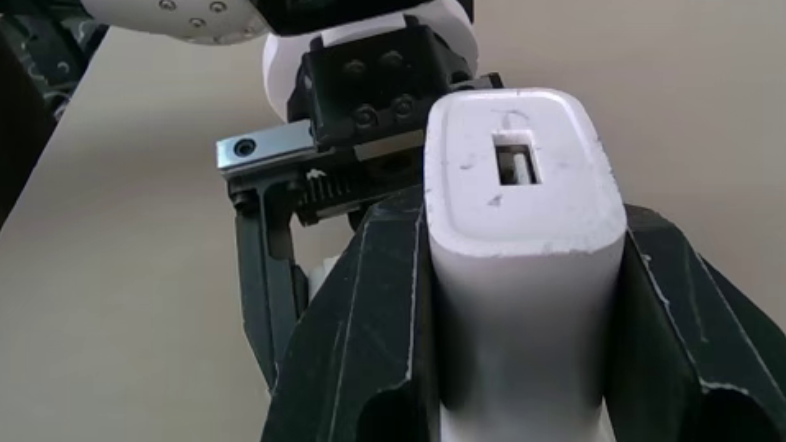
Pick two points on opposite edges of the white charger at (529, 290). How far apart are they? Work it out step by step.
True size ≈ 1.9 cm
Edge pixels: (439, 297), (614, 285)
Apparent size = √((614 − 439)² + (297 − 285)²) = 175 px
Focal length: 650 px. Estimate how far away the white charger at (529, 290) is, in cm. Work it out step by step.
Distance = focal length × true size ÷ apparent size = 650 × 1.9 ÷ 175 = 7.1 cm
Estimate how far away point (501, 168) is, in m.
0.085
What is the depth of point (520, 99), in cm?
9.5
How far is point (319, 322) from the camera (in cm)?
6.3
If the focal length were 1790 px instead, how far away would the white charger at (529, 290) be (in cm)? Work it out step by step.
Distance = focal length × true size ÷ apparent size = 1790 × 1.9 ÷ 175 = 19.4 cm
